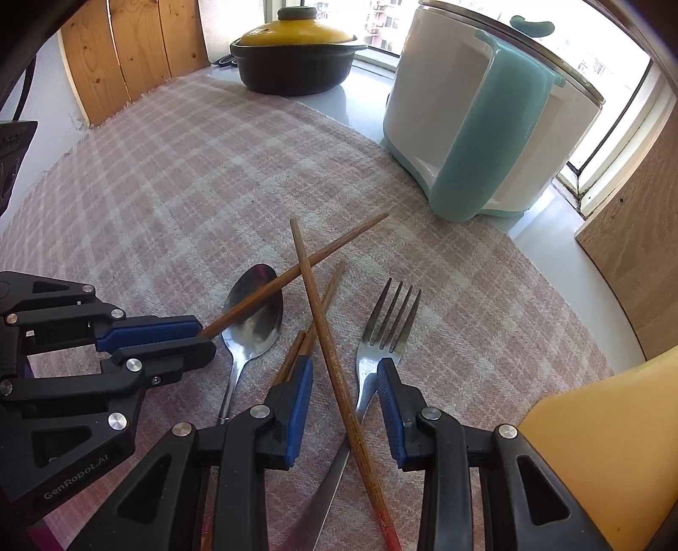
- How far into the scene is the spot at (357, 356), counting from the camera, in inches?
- Looks like 5.4 inches.
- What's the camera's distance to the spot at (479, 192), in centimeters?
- The depth is 11.9 centimeters.
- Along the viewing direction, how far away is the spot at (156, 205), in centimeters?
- Close to 16.5 centimeters.
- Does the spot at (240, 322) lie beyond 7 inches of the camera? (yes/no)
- no
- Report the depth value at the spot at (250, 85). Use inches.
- Roughly 9.3 inches from the viewpoint.
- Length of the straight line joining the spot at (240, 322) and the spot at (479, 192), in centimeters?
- My estimate is 14.7 centimeters.
